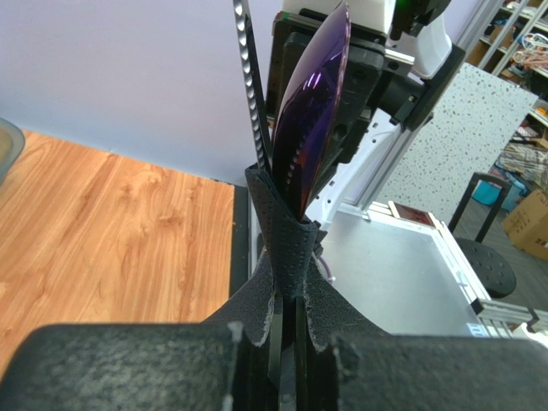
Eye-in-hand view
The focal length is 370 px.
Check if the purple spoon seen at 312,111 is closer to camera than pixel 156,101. Yes.
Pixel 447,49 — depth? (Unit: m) 0.466 metres.
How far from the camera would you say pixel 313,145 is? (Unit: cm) 9.1 centimetres.
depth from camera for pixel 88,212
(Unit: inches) 24.7 inches.
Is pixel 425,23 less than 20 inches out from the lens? Yes.
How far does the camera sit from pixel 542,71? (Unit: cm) 384.3 centimetres.
